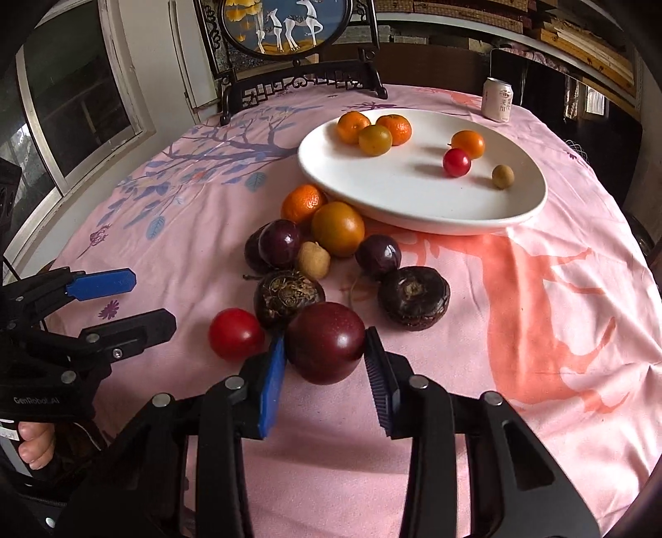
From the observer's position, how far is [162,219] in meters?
0.252

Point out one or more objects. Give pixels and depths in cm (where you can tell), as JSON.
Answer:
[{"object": "white plate", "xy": [413, 207]}, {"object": "red cherry tomato", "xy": [456, 162], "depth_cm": 20.5}, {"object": "drink can", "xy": [497, 99], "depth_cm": 32.7}, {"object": "black carved stand", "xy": [290, 78], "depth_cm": 48.5}, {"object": "dark red plum", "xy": [325, 341], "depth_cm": 10.4}]

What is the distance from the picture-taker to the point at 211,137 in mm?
443

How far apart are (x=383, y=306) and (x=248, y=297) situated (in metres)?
0.090

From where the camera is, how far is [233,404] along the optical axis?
7.0 cm

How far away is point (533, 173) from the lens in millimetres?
181

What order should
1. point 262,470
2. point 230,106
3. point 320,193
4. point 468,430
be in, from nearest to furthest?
point 468,430, point 262,470, point 320,193, point 230,106

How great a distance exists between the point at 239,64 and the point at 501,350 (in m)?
1.850

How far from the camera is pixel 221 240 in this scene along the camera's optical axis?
8.22 inches

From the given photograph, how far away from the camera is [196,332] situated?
15.1 centimetres

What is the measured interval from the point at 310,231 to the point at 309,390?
0.348ft

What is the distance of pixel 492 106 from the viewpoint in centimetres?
34.6

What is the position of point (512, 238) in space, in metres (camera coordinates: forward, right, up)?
(0.167, 0.151, 0.026)

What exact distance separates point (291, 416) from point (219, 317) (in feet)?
0.214

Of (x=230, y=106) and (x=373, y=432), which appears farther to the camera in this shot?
(x=230, y=106)

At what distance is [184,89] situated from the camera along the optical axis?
103.1 cm

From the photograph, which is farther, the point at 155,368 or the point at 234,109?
the point at 234,109

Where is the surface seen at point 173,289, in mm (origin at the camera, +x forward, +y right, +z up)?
(179, -125, -15)
